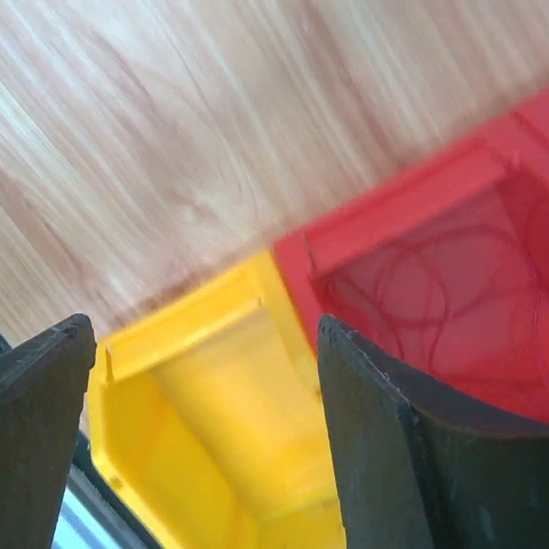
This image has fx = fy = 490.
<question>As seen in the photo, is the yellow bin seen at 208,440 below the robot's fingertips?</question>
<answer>yes</answer>
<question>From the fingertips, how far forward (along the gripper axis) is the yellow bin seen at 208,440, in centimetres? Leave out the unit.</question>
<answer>3.6</answer>
